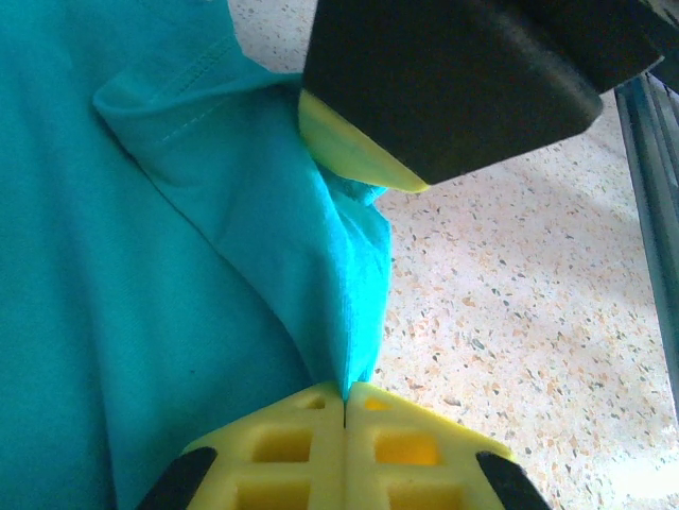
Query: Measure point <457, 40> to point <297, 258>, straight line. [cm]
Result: ~5.8cm
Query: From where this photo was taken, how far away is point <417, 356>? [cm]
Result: Somewhere near 13.3cm.
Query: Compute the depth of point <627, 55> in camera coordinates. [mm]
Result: Approximately 68mm.
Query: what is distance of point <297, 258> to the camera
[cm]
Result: It's 10.3cm away.
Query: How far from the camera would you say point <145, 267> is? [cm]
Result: The depth is 10.6cm.
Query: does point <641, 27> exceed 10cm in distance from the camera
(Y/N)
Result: N
